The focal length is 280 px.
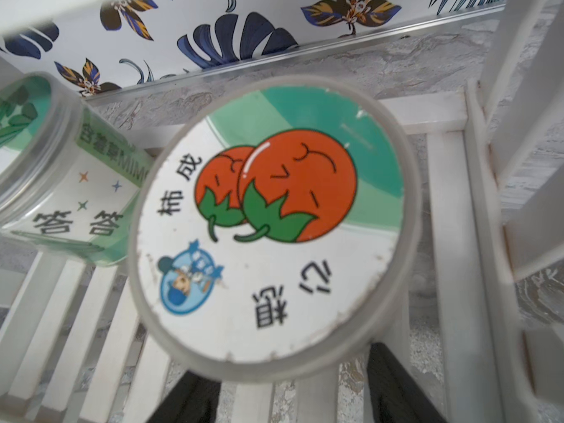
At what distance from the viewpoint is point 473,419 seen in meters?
0.11

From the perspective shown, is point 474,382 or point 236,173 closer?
point 236,173

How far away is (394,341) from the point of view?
0.12 meters

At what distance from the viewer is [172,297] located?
8.2 centimetres

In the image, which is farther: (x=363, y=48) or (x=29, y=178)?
(x=363, y=48)

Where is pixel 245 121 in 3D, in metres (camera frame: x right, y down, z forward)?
(-0.013, -0.030, 0.101)

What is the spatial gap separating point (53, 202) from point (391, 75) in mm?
366

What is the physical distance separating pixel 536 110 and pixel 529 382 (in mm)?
90

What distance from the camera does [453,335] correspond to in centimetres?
12.3

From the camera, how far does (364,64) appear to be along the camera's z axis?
1.226ft

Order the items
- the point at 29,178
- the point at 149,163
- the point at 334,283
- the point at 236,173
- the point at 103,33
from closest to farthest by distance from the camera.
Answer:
the point at 334,283
the point at 236,173
the point at 29,178
the point at 149,163
the point at 103,33

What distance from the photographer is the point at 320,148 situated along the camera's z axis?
0.09m

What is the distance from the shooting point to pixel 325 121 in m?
0.09

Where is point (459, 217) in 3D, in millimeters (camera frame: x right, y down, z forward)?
(91, 3, 138)

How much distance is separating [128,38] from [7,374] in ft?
1.55

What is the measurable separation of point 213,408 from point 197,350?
0.087ft

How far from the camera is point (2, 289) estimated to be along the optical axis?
0.640 feet

